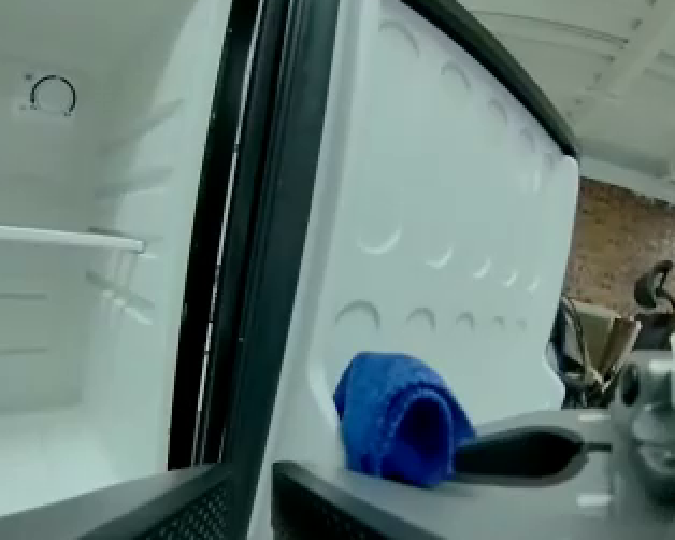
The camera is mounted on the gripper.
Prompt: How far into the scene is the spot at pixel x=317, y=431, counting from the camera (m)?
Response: about 0.148m

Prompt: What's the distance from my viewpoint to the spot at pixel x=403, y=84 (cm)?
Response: about 20.0cm

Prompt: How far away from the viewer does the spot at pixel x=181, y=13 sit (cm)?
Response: about 16.9cm

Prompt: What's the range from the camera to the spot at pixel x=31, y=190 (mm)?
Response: about 218mm

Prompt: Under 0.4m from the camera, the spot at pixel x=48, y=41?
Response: yes

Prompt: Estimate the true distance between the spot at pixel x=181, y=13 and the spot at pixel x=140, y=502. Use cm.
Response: about 26.1cm

